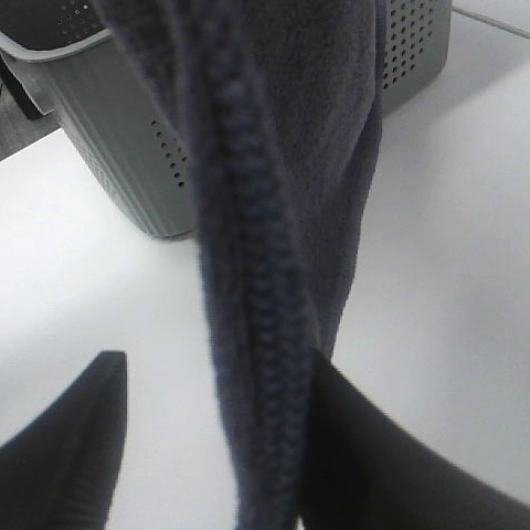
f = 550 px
On which side, left or right, of the fingers is the grey perforated basket at pixel (69, 65)? Answer: Easy: left.
How far back from the lens is the grey perforated basket at pixel (69, 65)? In centimetres, please. Answer: That's 33.1 centimetres.
Up or down, and how much, to bring the fingers in line with the grey perforated basket at pixel (69, 65) in the wrist camera picture? In centimetres, please. Answer: Go 5.5 centimetres up.
